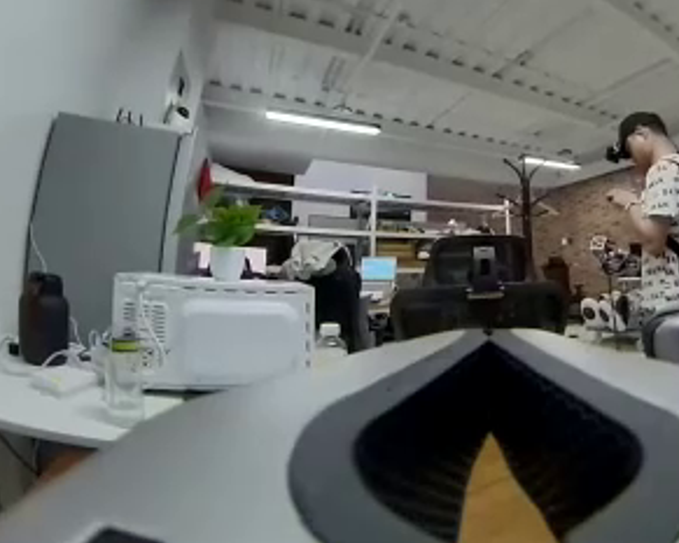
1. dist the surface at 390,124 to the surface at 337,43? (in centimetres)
162.9 cm
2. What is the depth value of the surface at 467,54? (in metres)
2.418 m
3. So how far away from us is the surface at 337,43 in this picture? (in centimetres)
237.6 cm
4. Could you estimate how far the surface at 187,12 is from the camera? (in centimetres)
166.4 cm
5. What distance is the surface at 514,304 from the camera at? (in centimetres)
88.6 cm
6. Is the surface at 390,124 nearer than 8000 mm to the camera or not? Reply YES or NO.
YES
